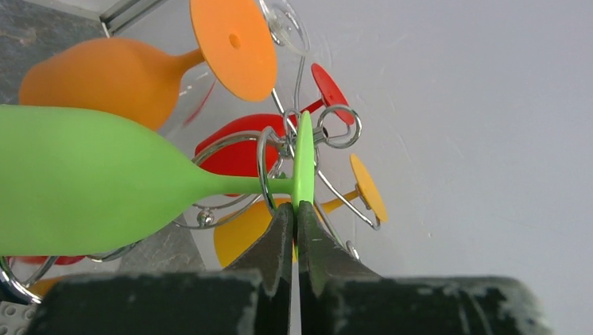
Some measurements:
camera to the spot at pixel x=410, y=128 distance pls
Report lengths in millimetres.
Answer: approx. 496 millimetres
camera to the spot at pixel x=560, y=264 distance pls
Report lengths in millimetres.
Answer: approx. 457 millimetres
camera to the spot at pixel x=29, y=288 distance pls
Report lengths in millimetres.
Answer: approx. 338 millimetres
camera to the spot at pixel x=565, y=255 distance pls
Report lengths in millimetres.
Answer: approx. 453 millimetres
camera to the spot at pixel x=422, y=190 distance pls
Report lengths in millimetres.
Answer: approx. 503 millimetres
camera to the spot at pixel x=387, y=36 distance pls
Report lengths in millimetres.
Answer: approx. 489 millimetres
